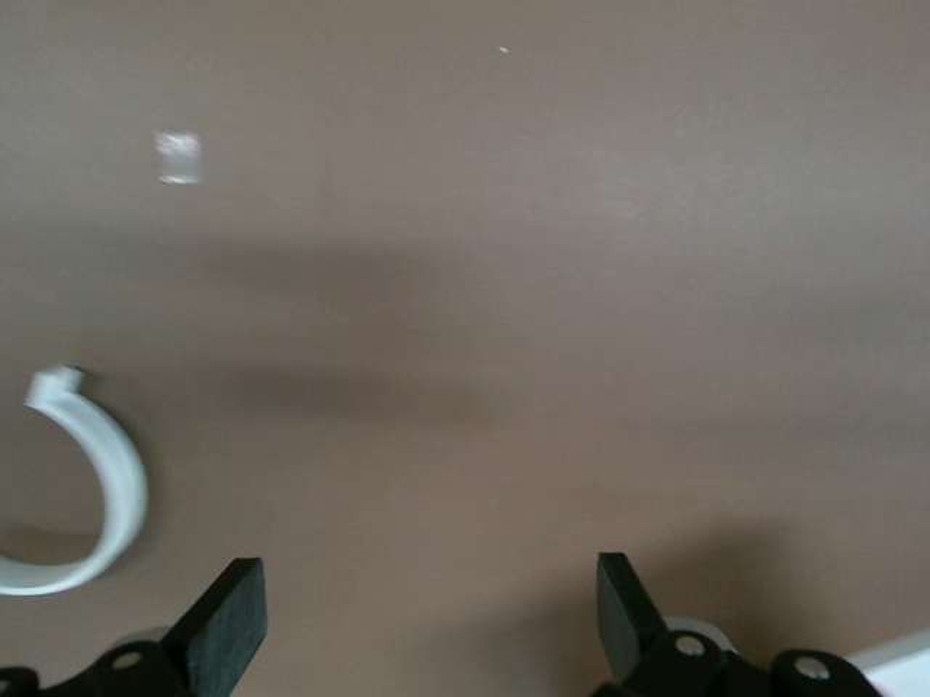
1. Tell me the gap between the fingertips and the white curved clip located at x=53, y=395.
0.353 m.
